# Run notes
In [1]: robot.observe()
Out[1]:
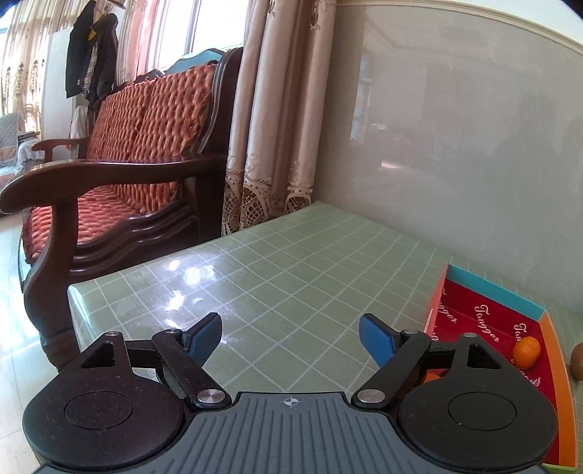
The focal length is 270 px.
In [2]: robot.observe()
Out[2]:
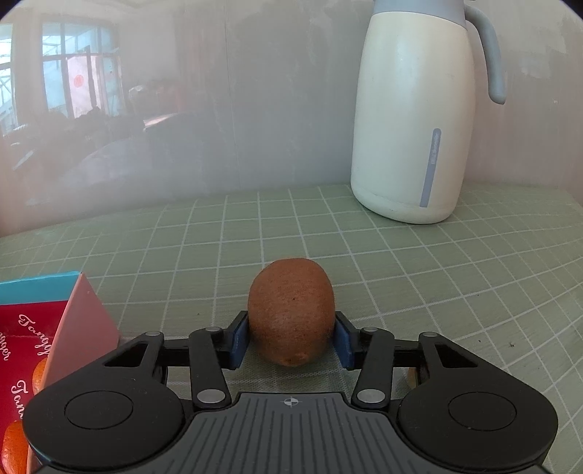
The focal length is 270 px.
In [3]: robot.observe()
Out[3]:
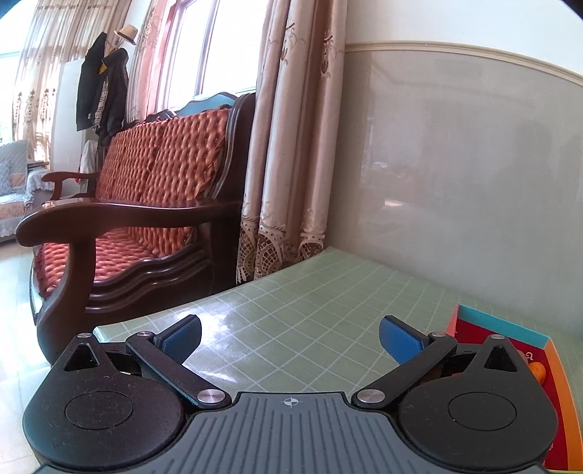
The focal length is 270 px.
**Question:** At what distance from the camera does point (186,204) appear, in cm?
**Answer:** 60.9 centimetres

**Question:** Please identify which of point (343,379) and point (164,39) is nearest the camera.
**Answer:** Point (343,379)

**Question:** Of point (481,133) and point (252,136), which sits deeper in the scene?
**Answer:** Point (252,136)

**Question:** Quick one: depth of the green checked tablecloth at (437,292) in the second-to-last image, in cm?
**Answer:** 18.0 centimetres

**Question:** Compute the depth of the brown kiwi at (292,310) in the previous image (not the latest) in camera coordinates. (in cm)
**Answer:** 11.9 centimetres

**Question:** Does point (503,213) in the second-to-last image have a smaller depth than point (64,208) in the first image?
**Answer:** Yes

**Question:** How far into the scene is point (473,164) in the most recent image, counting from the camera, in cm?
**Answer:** 44.0 centimetres

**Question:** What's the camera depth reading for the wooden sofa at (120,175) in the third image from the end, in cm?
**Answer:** 44.2 centimetres

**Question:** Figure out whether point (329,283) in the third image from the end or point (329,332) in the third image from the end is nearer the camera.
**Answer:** Point (329,332) in the third image from the end

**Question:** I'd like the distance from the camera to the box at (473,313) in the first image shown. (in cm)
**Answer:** 28.2 centimetres

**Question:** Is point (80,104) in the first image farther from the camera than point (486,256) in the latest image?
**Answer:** Yes

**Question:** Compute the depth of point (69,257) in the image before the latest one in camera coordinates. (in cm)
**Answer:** 22.0 centimetres

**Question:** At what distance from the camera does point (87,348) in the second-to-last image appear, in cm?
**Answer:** 10.7 centimetres

